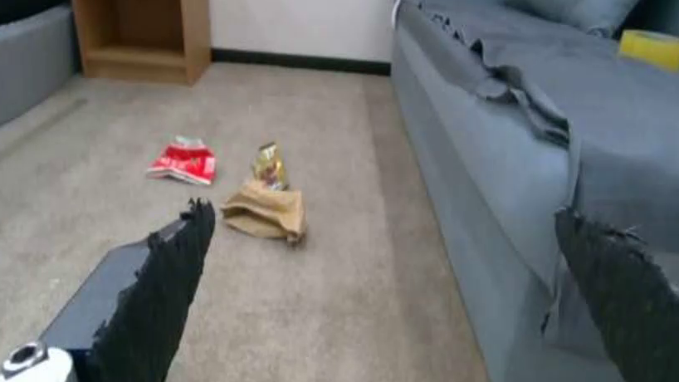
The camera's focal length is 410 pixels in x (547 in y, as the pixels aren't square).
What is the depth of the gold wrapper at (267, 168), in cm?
105.8
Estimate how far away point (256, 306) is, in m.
0.698
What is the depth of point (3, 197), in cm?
87.0
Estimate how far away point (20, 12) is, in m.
1.225
